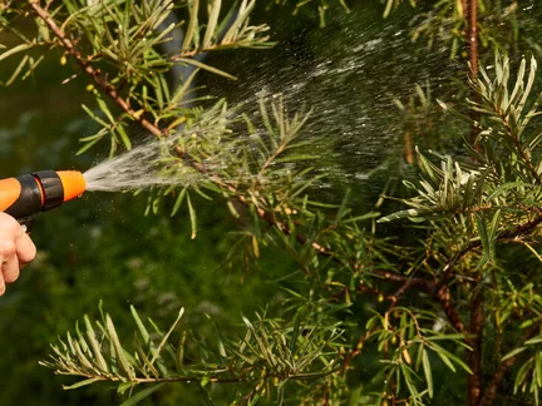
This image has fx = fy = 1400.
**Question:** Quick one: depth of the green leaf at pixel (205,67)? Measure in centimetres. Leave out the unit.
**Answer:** 113

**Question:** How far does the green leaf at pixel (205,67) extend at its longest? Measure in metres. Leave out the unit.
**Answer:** 0.05

